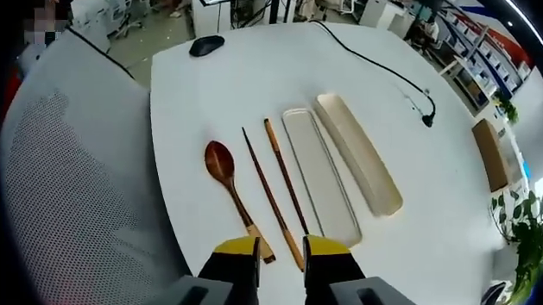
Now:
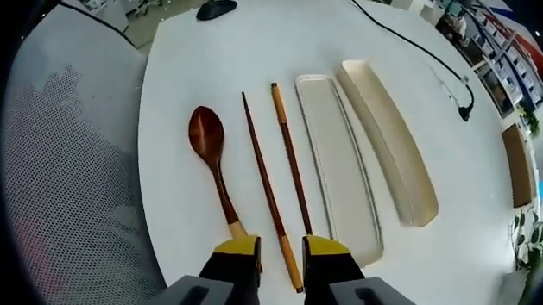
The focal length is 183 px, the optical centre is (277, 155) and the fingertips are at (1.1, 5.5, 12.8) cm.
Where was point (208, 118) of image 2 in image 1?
[220, 150]
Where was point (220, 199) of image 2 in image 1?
[237, 209]
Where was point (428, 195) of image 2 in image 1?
[393, 193]
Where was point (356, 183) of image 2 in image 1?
[334, 190]
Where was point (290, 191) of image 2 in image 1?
[288, 201]
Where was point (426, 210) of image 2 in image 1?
[393, 204]
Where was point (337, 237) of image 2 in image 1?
[326, 230]
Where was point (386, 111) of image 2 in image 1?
[354, 133]
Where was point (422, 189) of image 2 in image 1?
[388, 189]
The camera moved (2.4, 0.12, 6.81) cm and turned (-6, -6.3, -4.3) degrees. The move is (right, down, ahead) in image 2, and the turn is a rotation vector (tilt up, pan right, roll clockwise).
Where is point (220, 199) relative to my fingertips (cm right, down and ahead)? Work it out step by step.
Same point in image 1: (237, 209)
Lens distortion: small
Without the rotation = (237, 209) rotated by (6, 6.3, 4.3) degrees = (255, 186)
Disparity in x = 255 - 220 = 35 px
Pixels from centre = 255 - 277 = -22 px
Depth = (focal length * move right - pixels from centre * move ahead) / disparity = (183 * 2.4 - (-22) * 6.81) / 35 = (439.2 - (-149.82)) / 35 = 589.02 / 35 = 16.8 cm
Right of the camera: about -5.5 cm
Down from the camera: about 4.3 cm
From the fingertips = (right, down, depth) - fingertips = (-5.5, 4.3, 16.8) - (1.1, 5.5, 12.8) = (-6.6, -1.2, 4.0) cm
Between the fingers? no
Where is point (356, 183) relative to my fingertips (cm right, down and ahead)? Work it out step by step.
Same point in image 1: (334, 190)
Lens distortion: small
Without the rotation = (334, 190) rotated by (6, 6.3, 4.3) degrees = (354, 176)
Disparity in y = 176 - 183 = -7 px, too small to triangulate
Estimated depth: about 18.4 cm
Right of the camera: about 8.5 cm
Down from the camera: about 3.0 cm
From the fingertips = (right, down, depth) - fingertips = (8.5, 3.0, 18.4) - (1.1, 5.5, 12.8) = (7.4, -2.5, 5.6) cm
Between the fingers? no
